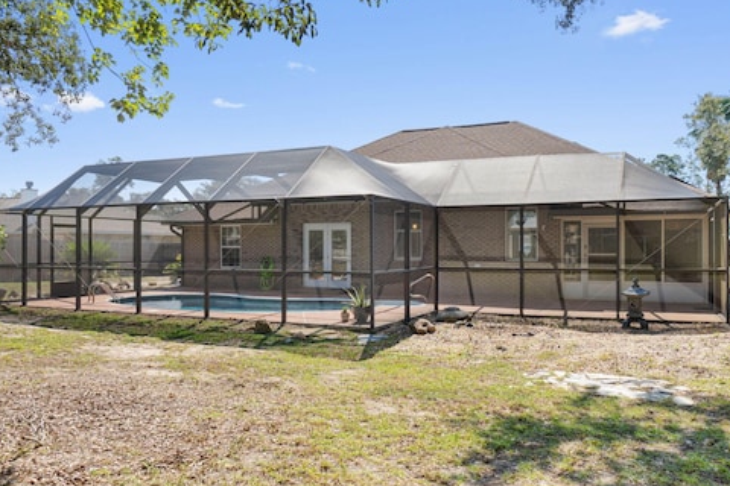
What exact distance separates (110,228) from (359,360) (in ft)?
67.0

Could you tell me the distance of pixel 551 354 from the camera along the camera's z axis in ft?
27.0

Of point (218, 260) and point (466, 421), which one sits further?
point (218, 260)

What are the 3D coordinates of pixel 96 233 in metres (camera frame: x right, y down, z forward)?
(-11.56, -0.42, 23.92)

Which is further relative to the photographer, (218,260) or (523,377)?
(218,260)

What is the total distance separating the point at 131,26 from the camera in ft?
20.3

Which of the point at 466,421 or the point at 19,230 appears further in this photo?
the point at 19,230

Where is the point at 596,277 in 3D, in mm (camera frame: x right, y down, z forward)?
(5923, 876, 14224)

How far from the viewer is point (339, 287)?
15469mm

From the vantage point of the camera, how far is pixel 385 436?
15.1ft

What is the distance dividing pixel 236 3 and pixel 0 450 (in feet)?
13.4

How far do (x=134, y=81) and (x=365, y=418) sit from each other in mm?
4525

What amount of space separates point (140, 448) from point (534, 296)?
12195 mm

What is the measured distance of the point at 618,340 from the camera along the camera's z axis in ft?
30.3

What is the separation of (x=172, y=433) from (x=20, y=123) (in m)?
5.74

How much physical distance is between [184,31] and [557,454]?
5289 mm

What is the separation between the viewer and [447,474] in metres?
3.89

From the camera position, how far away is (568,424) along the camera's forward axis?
5.00 metres

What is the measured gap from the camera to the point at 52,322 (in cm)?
1133

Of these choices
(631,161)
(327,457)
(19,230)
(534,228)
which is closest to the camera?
(327,457)

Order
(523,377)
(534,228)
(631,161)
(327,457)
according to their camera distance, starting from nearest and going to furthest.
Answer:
(327,457), (523,377), (631,161), (534,228)

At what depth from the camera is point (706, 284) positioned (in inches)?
524

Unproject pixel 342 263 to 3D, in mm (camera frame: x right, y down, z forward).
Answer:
(-655, 610, 16465)
